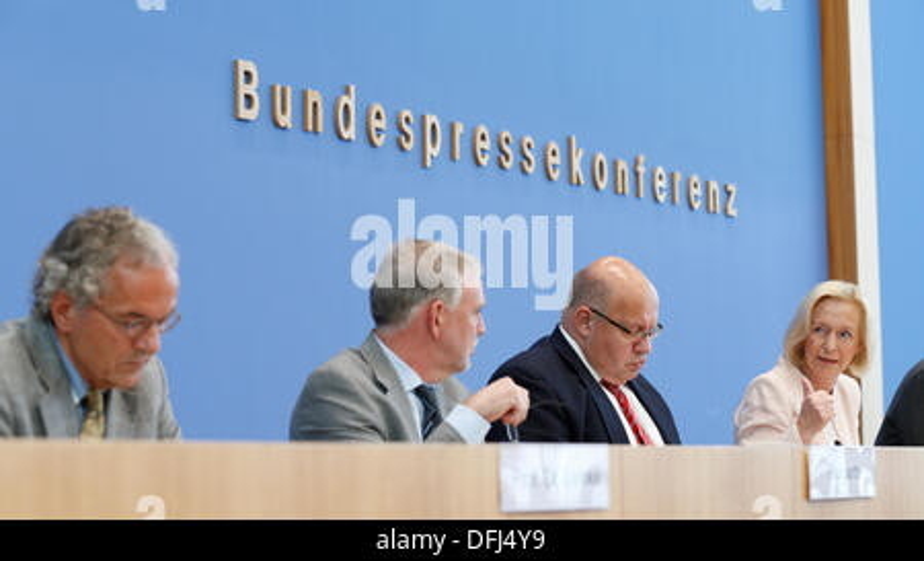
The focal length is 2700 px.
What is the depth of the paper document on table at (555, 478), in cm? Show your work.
Edge pixels: (499, 478), (609, 478)
True size ≈ 14.5 cm
Size in pixels = 609 - 499 = 110 px
Distance from the camera = focal length · true size / size in pixels = 2700 · 14.5 / 110 = 355.9 cm
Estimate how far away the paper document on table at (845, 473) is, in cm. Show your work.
Edge pixels: (807, 473), (875, 473)
True size ≈ 11.5 cm
Size in pixels = 875 - 807 = 68 px
Distance from the camera = focal length · true size / size in pixels = 2700 · 11.5 / 68 = 456.6 cm
